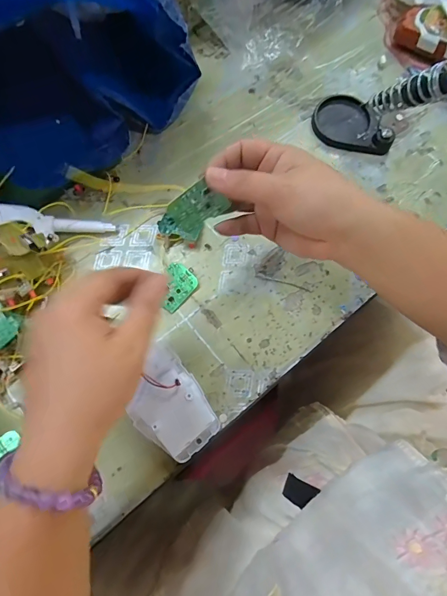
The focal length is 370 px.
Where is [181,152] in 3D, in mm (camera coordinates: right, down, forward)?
(-49, -167, 422)

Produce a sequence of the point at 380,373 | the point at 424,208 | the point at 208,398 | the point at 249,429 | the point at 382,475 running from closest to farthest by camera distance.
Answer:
the point at 382,475 → the point at 208,398 → the point at 424,208 → the point at 380,373 → the point at 249,429

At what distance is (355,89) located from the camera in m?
0.442

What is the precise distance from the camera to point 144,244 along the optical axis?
0.381 meters

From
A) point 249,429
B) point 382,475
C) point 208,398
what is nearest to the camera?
point 382,475

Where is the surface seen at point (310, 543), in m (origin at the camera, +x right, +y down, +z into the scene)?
(0.064, 0.180, 0.269)

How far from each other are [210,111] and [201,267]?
195 millimetres

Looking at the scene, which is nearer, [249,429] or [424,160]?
[424,160]

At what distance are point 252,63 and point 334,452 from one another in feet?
1.404

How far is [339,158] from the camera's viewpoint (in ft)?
1.353

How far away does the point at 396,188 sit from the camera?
1.310 ft

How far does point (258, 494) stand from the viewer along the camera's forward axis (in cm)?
35.7

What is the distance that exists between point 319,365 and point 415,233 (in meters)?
0.296

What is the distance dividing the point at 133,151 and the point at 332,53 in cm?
28.1

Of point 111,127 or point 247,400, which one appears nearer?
point 247,400

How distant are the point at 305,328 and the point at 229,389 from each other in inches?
3.67

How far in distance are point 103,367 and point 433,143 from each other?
42.3 cm

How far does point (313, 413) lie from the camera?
0.424m

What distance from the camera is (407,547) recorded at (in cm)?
21.5

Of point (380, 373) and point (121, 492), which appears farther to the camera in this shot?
point (380, 373)

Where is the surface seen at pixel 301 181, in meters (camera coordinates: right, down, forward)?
(0.053, -0.079, 0.248)

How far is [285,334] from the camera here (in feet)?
1.149

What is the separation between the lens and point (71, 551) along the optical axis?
21.7 cm
